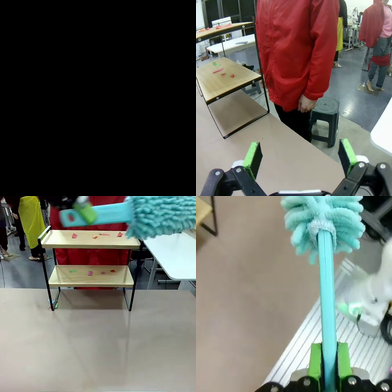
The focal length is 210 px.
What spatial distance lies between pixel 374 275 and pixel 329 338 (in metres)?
0.66

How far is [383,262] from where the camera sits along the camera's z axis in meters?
0.63

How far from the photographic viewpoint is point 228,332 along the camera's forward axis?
60.1cm

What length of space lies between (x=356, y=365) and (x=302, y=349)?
0.819ft

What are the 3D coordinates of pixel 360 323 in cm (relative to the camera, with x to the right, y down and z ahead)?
(28.5, 12.6, 86.5)

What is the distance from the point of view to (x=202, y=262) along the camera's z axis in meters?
0.62

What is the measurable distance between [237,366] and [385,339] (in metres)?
0.67

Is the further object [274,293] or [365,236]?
[365,236]

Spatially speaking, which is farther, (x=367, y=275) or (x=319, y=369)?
(x=367, y=275)

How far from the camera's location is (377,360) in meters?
0.87

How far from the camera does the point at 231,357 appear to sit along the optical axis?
0.59 meters

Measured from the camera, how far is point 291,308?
0.67 metres

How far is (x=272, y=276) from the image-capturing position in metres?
0.67

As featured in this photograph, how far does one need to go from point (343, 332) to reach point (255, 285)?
0.43m

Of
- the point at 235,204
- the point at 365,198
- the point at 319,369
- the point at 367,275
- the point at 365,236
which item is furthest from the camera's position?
the point at 365,236

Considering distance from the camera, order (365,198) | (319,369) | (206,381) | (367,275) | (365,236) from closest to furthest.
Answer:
(319,369) < (206,381) < (367,275) < (365,198) < (365,236)

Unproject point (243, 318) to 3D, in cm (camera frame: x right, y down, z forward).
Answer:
(-15.4, 7.3, 62.1)

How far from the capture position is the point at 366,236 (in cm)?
196.6

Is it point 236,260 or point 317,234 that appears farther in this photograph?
point 236,260

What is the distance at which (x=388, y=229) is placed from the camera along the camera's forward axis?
74.21 inches

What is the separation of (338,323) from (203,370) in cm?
55.4

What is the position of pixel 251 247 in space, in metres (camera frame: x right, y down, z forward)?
(-0.142, -0.152, 0.674)

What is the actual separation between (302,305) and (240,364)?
0.887 feet
